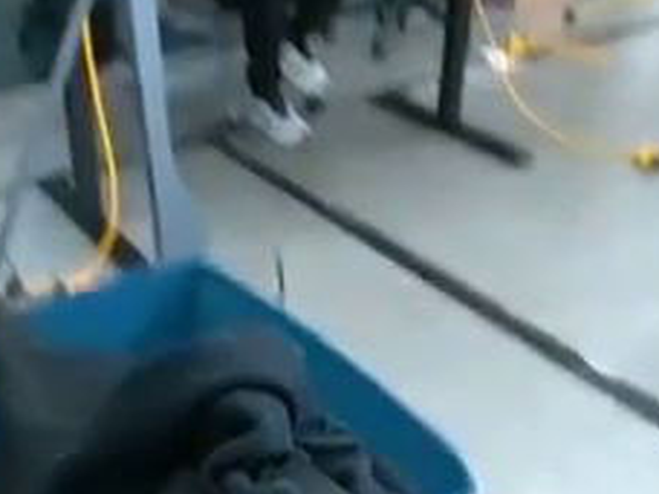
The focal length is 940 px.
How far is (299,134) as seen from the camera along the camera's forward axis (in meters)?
3.59

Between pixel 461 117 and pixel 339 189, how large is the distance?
30.65 inches

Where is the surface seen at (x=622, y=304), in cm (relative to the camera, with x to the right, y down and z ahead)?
(73.2, 15.5, 255.4)

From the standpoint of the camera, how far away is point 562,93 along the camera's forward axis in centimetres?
396.6

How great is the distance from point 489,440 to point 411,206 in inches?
45.59

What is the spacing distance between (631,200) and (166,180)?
8.749ft

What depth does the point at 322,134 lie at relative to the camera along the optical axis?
3646mm

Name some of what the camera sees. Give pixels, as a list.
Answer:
- tub [380,431]

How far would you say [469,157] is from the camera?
343.8cm

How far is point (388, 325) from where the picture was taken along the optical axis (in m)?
2.46

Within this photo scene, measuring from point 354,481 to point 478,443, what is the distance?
2015 mm

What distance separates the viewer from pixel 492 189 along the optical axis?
3.19m

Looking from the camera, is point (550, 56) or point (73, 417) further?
point (550, 56)

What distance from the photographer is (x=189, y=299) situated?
2.105 ft

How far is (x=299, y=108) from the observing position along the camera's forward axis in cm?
380.1

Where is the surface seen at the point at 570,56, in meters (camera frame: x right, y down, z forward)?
(1.010, -0.813, 4.373)
